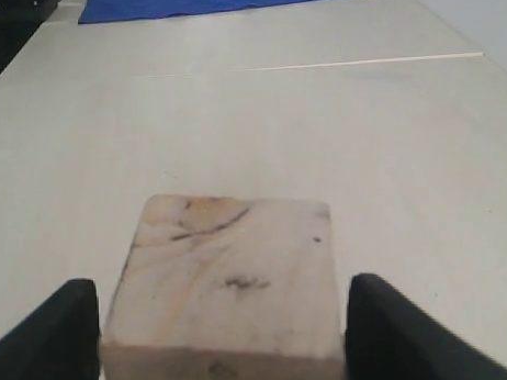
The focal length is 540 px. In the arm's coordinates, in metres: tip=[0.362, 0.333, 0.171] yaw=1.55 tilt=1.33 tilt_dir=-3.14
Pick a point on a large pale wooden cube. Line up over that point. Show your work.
Large pale wooden cube: pixel (222, 348)
Where the gripper would land: (223, 318)
Error right in the image ≈ 0.002 m
Error up in the image ≈ -0.026 m
Image right, in the arm's axes = (cos(yaw), sin(yaw)) = (cos(1.55), sin(1.55)) = (0.021, 1.000)
Image up, in the arm's axes = (-sin(yaw), cos(yaw)) = (-1.000, 0.021)
Move = error right × image right + error up × image up = 0.002 × (0.021, 1.000) + (-0.026) × (-1.000, 0.021) = (0.026, 0.001) m
Goal = tip + move = (0.362, 0.333) + (0.026, 0.001) = (0.388, 0.334) m
Distance to move = √(0.026² + 0.001²) = 0.026 m
Lined up before moving (within 0.02 m)? 0.026 ≥ 0.02, so no
